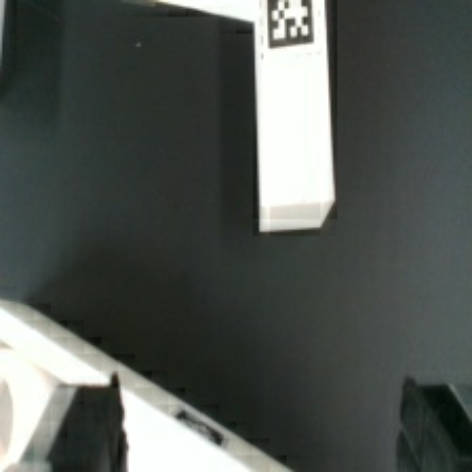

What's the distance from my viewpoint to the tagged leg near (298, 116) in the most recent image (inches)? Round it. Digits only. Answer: 6
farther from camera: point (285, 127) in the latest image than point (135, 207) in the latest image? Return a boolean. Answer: false
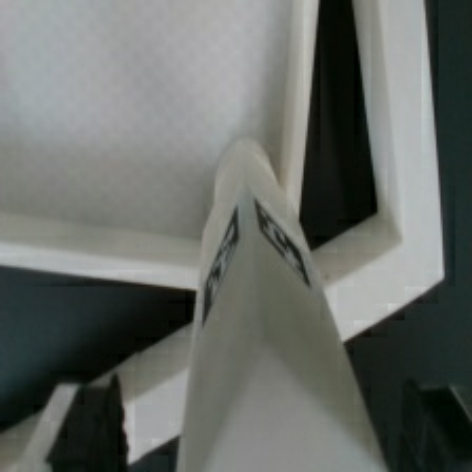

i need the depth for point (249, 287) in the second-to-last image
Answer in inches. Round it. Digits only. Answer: 6
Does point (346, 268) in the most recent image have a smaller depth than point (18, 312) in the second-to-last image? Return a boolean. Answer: false
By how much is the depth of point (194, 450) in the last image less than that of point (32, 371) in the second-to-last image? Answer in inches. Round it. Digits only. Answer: 3
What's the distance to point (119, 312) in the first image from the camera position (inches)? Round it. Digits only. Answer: 6
